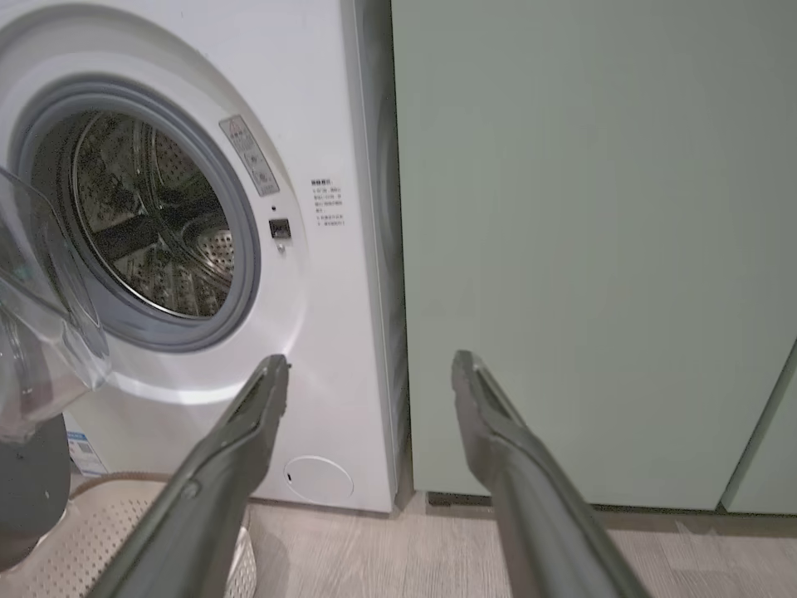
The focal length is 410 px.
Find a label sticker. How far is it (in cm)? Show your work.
Position in the image: (236, 129)
Endpoints: (229, 118), (272, 193)
Size in pixels = √((272 − 229)² + (193 − 118)²) = 86 px
Real size ≈ 8.7 cm
Depth = focal length × real size ÷ size in pixels = 410 × 8.7 ÷ 86 = 41.5 cm
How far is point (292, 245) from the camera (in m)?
0.47
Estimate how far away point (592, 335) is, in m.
0.44
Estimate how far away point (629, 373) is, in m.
0.46
